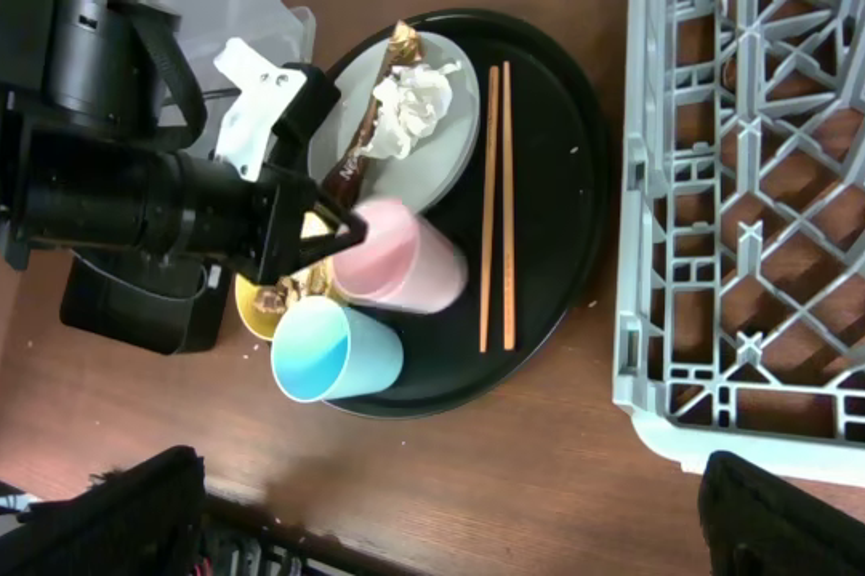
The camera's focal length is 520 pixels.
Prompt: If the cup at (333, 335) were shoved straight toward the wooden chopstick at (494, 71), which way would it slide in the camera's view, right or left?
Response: Right.

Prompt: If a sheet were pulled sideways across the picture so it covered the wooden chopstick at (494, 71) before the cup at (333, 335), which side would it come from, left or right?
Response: Right.

